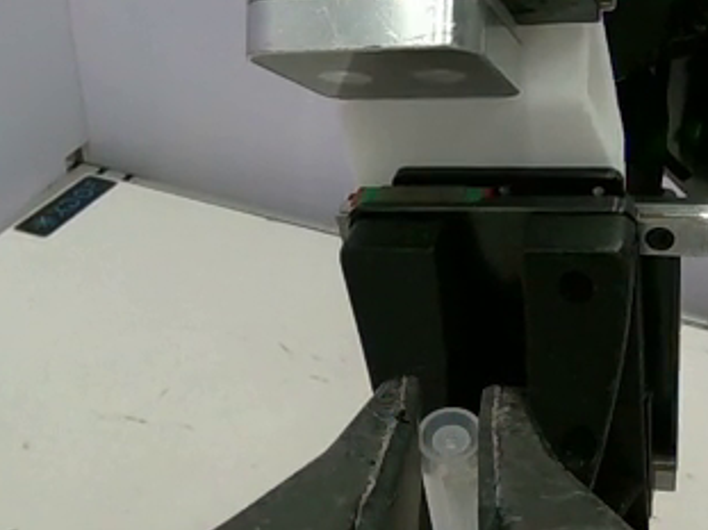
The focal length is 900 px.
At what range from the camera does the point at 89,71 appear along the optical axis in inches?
36.94

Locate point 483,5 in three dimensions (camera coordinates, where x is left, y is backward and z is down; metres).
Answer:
(-0.021, -0.144, -0.042)

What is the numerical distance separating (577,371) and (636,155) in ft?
0.316

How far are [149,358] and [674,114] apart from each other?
0.520 meters

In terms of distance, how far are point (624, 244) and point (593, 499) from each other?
80 mm

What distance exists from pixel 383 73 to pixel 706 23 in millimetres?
123

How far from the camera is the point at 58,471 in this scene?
61.0 centimetres

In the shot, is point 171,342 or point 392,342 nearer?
point 392,342

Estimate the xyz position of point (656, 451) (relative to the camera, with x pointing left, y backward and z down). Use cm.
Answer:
(-7.6, -21.6, 4.7)

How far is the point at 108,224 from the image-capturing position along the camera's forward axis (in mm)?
853

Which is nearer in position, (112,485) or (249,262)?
(112,485)

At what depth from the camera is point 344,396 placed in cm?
67.3

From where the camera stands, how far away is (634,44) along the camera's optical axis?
8.89 inches

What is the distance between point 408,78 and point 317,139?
71.9 cm

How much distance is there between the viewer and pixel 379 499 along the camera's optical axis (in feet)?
0.314

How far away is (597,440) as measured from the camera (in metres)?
0.174

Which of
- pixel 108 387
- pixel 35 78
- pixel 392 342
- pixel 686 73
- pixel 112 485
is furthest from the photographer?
pixel 35 78

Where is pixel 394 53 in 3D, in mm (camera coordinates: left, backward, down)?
(-7, -146, -34)

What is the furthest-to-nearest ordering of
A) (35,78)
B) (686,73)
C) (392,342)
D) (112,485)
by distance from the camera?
(35,78)
(112,485)
(686,73)
(392,342)

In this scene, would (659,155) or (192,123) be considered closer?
(659,155)

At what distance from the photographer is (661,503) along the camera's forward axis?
1.936 feet

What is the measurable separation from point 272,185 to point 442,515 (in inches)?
31.16

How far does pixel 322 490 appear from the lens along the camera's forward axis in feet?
0.321
